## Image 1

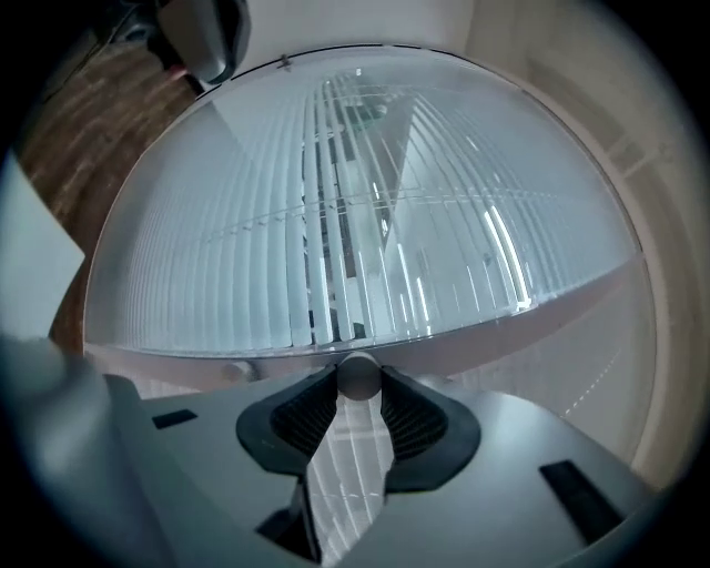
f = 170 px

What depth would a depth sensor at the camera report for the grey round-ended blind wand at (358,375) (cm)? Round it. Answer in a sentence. It's about 11 centimeters away.
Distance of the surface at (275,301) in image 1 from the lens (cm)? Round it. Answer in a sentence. It's 13 centimeters away.
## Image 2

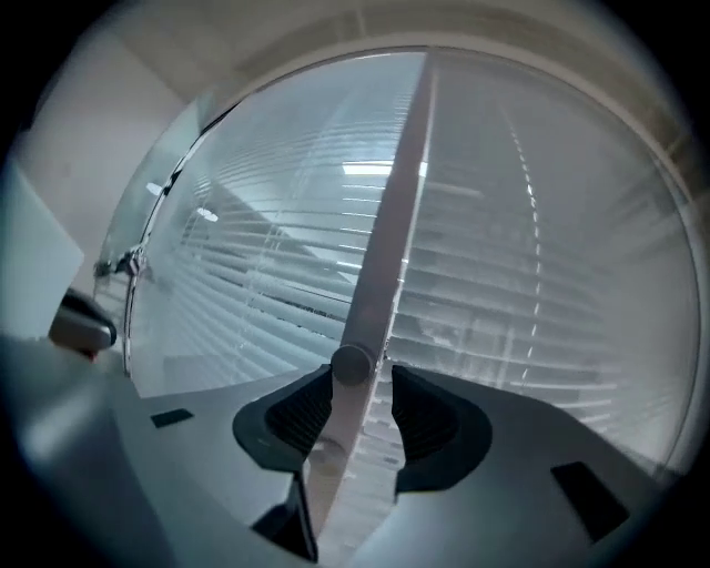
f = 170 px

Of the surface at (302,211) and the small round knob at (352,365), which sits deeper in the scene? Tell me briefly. Probably the surface at (302,211).
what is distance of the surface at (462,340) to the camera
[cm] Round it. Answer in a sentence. It's about 12 centimeters away.
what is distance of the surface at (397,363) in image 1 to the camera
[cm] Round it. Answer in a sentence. That's 10 centimeters.
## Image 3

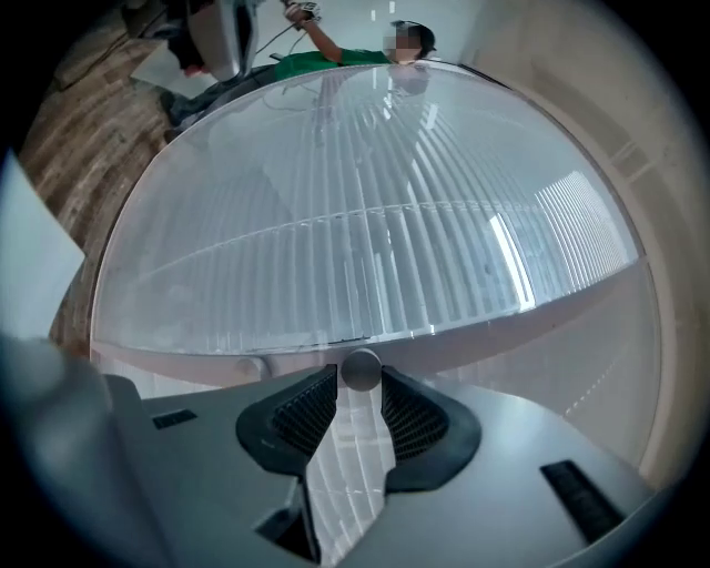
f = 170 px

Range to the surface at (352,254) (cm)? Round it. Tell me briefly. Close to 16 centimeters.
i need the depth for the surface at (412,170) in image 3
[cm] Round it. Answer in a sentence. Its depth is about 19 centimeters.
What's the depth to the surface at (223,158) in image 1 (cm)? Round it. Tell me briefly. About 19 centimeters from the camera.
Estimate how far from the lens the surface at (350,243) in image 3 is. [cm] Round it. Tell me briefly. Around 16 centimeters.
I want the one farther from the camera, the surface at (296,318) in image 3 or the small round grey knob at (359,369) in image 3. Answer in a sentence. The surface at (296,318) in image 3 sits farther back.
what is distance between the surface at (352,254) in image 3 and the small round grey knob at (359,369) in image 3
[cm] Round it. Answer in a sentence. That's roughly 10 centimeters.
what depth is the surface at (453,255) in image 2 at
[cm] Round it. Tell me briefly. Maybe 14 centimeters.
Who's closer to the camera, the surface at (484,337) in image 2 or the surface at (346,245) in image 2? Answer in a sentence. The surface at (484,337) in image 2 is nearer the lens.
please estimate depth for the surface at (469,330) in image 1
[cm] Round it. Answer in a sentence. It's roughly 11 centimeters from the lens.
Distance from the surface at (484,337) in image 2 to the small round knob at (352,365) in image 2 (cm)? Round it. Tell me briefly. Estimated: 11 centimeters.
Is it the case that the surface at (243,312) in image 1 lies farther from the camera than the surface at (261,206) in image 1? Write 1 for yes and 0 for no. 0
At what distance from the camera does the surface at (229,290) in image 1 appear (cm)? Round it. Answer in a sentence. The depth is 13 centimeters.
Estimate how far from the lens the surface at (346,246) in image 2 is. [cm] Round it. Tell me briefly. 18 centimeters.
